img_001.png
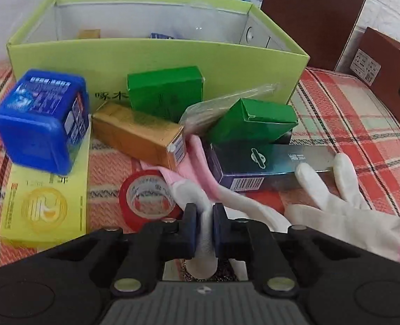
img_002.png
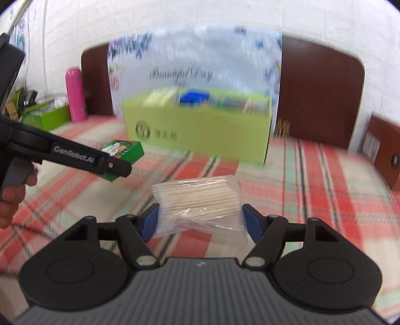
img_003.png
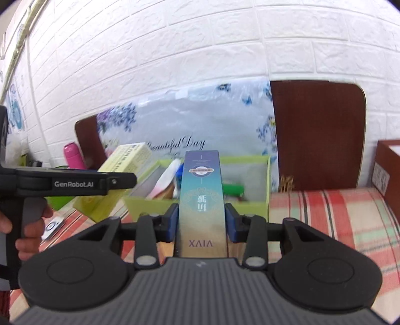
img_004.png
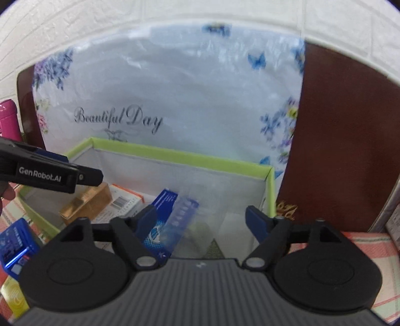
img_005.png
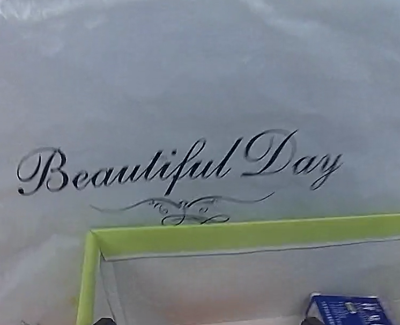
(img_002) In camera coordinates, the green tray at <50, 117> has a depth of 468 mm.
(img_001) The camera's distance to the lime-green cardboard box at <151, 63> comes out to 189 mm.
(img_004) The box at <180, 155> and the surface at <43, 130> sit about 335 mm from each other.
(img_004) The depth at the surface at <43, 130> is 300 mm.
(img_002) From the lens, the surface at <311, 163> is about 309 mm away.
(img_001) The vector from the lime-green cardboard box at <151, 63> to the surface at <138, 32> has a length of 150 mm.
